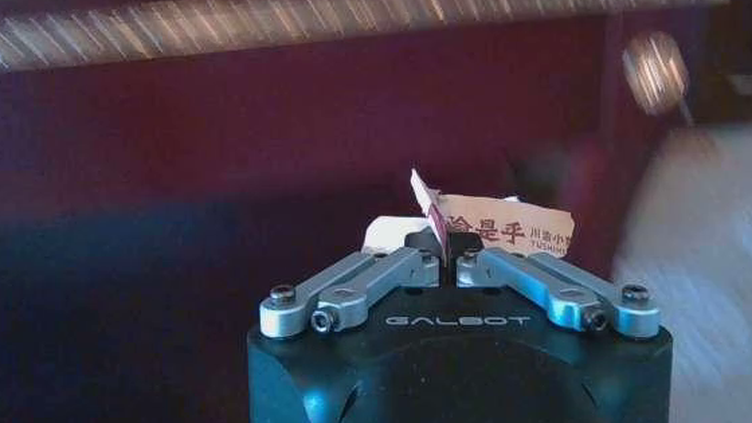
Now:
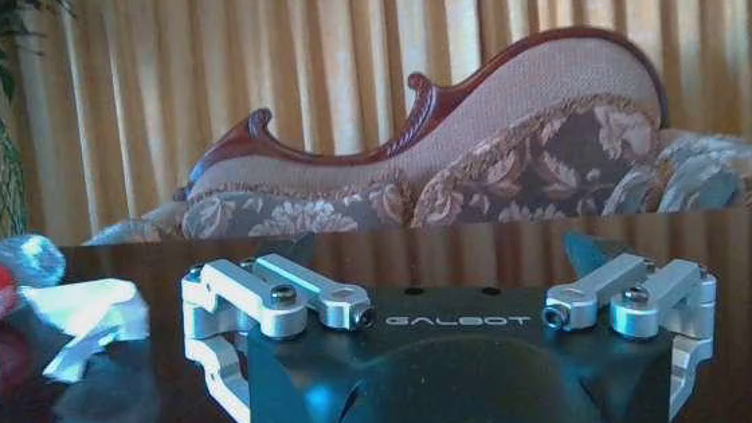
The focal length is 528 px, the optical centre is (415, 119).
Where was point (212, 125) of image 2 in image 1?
out of view
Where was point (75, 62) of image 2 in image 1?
out of view
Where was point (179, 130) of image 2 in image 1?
out of view
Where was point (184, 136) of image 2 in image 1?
out of view
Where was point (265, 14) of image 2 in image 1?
out of view
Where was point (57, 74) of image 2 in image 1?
out of view
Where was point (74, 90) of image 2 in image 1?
out of view
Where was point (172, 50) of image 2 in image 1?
out of view
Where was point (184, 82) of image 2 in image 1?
out of view
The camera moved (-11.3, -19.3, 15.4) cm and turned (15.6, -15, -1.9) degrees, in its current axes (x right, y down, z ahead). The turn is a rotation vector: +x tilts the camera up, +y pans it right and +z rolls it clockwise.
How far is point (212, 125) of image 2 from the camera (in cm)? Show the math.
Match in image 1: out of view, so can't triangulate
Depth by eye ≈ 240.5 cm
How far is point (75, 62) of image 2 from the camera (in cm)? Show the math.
Match in image 1: out of view, so can't triangulate
Depth by eye ≈ 240.3 cm
